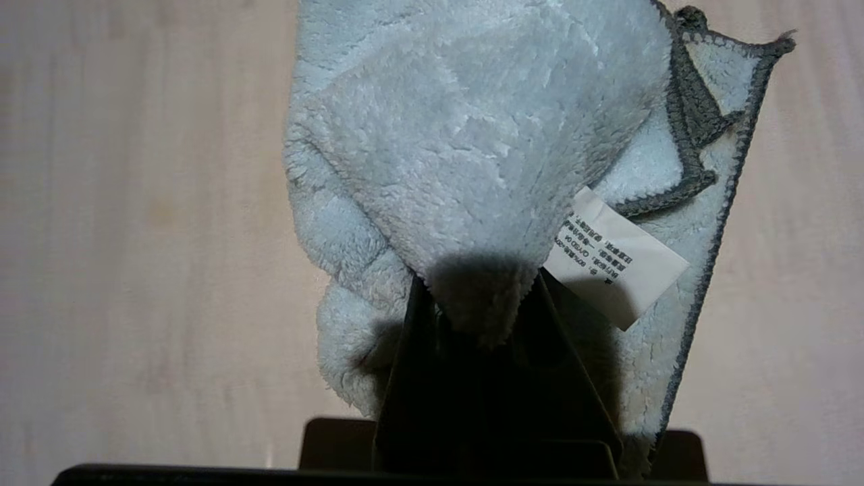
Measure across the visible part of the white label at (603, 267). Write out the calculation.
Real span ≈ 2.3 cm
Opposite edges: (581, 298), (635, 225)
Apparent span = sqrt((635 - 581)^2 + (298 - 225)^2) = 91 px
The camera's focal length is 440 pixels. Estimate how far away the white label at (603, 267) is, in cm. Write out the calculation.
Distance = focal length * real span / apparent span = 440 * 2.3 / 91 = 11.1 cm
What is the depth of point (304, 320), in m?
0.133
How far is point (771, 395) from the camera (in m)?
0.122
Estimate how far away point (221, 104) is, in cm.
14.6
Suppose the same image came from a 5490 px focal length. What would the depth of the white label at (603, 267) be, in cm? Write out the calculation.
Distance = focal length * real span / apparent span = 5490 * 2.3 / 91 = 138.8 cm
